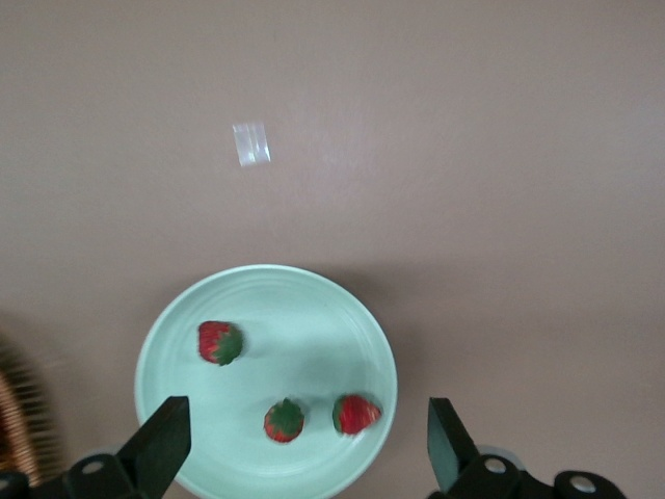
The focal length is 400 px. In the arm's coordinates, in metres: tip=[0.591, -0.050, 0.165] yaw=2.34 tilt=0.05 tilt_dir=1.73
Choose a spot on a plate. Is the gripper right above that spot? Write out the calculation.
Plate: pixel (301, 317)
Spot straight below the gripper: (314, 308)
Gap right in the picture ≈ -0.010 m
Gap up in the picture ≈ -0.007 m
Picture right, in the arm's axes = (cos(yaw), sin(yaw)) = (cos(2.34), sin(2.34)) = (-0.696, 0.718)
Picture up, in the arm's axes = (-sin(yaw), cos(yaw)) = (-0.718, -0.696)
Move = gap right * picture right + gap up * picture up = -0.010 * (-0.696, 0.718) + (-0.007) * (-0.718, -0.696) = (0.012, -0.002) m
Target = tip + move = (0.591, -0.050) + (0.012, -0.002) = (0.603, -0.052) m
Length of the move = sqrt(0.012^2 + (-0.002)^2) = 0.012 m
Lined up (within 0.02 m)? 0.012 < 0.02, so yes
